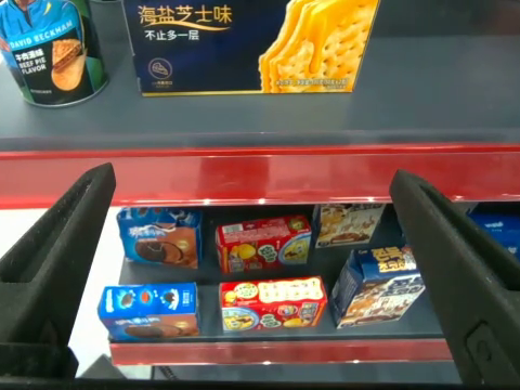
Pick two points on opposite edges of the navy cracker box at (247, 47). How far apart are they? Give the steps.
Actual size ≈ 17.3 cm
Opposite edges: (132, 47), (364, 47)
Apparent size = 364 − 132 = 232 px
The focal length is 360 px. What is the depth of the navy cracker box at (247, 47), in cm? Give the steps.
Distance from the camera = focal length × actual size ÷ apparent size = 360 × 17.3 ÷ 232 = 26.8 cm
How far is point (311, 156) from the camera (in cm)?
24.5
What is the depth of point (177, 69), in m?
0.268
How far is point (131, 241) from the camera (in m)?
0.619
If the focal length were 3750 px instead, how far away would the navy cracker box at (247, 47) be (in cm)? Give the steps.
Distance from the camera = focal length × actual size ÷ apparent size = 3750 × 17.3 ÷ 232 = 279.6 cm
